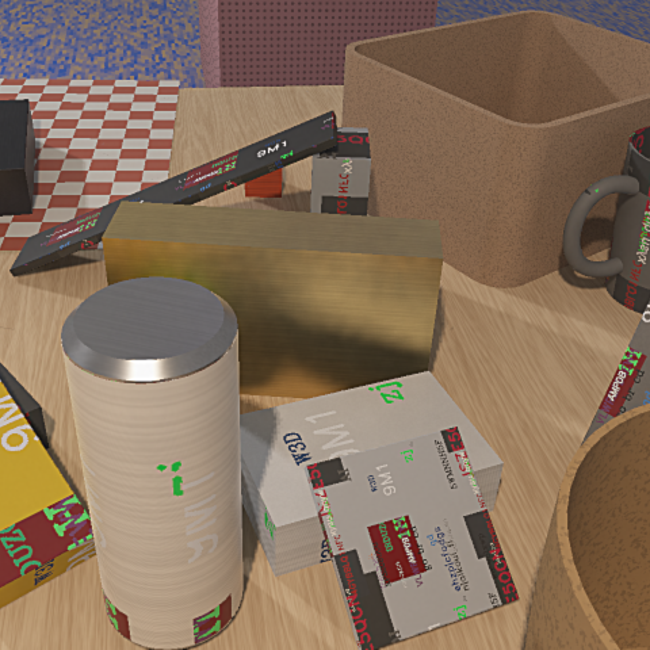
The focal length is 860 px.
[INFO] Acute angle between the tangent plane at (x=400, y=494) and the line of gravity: 56°
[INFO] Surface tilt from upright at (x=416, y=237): 90°
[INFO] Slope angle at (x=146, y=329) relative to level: 0°
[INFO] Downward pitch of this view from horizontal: 35°
